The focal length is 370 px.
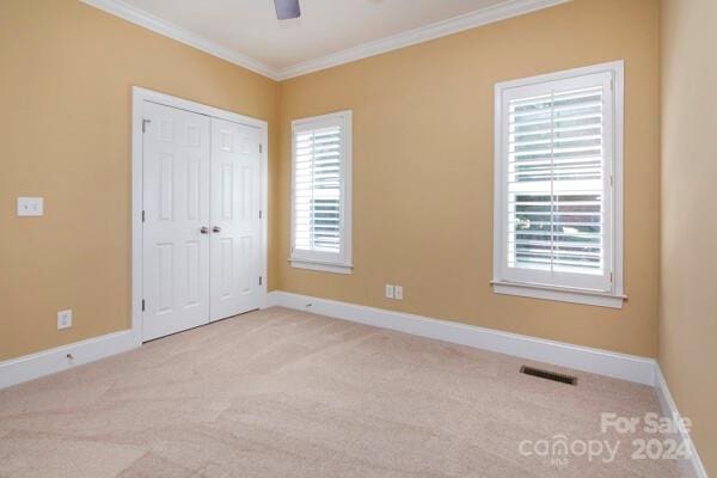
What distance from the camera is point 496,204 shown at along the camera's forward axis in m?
3.10

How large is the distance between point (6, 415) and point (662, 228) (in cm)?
418

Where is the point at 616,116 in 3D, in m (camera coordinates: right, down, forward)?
(1.82, -0.87, 2.60)

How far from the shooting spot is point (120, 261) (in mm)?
3137

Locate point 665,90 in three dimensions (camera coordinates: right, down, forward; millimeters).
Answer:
(1955, -949, 2348)

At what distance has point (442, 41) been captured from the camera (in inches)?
133

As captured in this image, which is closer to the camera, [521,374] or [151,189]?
[521,374]

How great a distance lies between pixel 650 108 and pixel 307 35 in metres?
2.93

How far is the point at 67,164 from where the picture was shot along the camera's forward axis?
110 inches

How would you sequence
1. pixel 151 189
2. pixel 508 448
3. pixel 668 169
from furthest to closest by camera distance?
pixel 151 189
pixel 668 169
pixel 508 448

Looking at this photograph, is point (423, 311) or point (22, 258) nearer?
point (22, 258)

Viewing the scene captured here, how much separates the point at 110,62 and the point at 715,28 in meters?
3.83

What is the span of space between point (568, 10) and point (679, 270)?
2.09m

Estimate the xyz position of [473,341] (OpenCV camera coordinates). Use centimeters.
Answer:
(102, 90, 325)

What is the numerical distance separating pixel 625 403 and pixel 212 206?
3805mm

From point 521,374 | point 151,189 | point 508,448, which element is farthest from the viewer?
point 151,189

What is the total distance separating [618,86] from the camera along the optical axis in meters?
2.60

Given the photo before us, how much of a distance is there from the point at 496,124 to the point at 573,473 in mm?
2473

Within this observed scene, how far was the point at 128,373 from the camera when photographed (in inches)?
106

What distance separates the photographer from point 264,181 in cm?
444

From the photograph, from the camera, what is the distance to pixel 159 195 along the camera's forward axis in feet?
11.1

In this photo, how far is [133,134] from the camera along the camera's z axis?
3.17m
